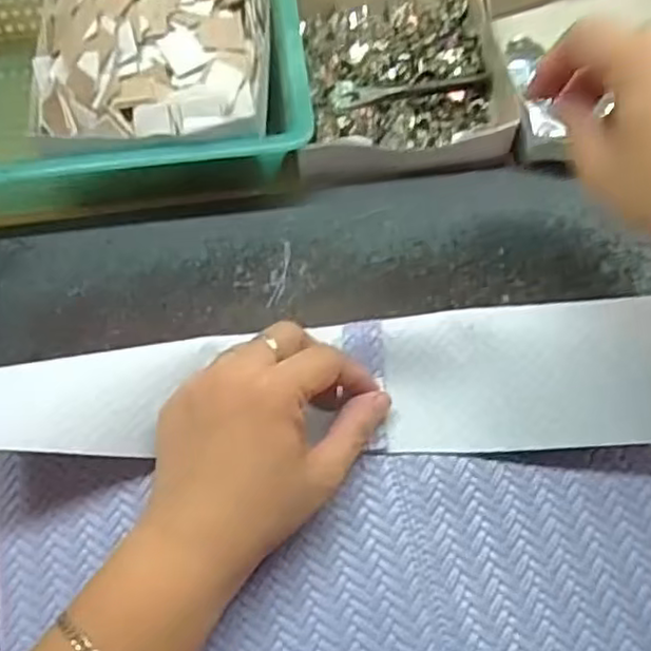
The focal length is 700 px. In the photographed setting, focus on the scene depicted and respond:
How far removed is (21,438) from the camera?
30.6 centimetres

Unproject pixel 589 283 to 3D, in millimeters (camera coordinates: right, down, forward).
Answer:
(144, -22, 389)

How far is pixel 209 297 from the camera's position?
385mm

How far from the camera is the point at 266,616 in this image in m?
0.31

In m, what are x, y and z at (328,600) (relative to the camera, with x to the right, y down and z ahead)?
(0.001, 0.129, 0.316)

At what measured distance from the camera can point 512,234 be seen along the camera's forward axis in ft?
1.32

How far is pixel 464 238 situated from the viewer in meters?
0.40

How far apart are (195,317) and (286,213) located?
0.269 ft

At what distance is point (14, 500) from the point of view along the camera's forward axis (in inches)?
13.16

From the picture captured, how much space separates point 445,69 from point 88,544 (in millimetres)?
358

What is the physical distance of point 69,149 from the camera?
0.39m

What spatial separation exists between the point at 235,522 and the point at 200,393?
6.0 cm

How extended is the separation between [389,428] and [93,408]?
0.14 m

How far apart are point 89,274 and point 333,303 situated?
0.14 m

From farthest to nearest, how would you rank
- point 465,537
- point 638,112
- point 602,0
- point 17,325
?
point 602,0 > point 17,325 > point 465,537 > point 638,112

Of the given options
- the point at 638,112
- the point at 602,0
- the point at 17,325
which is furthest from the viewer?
the point at 602,0

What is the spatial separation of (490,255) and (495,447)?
11.2cm

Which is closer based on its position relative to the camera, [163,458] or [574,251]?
[163,458]

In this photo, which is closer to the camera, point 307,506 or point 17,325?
point 307,506

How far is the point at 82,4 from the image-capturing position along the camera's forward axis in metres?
0.40

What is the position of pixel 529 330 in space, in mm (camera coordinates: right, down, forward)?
(102, 3, 355)

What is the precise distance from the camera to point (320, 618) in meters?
0.31

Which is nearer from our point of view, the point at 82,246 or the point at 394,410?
the point at 394,410
